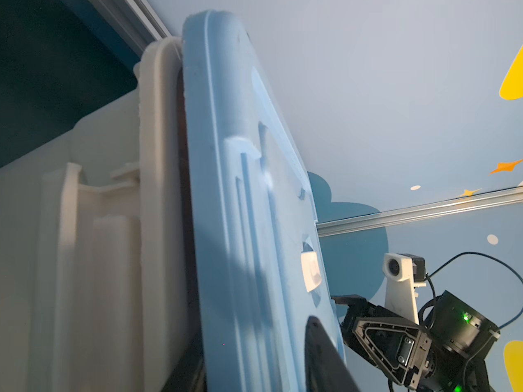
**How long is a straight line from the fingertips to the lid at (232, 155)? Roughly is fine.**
Something like 0.06 meters.

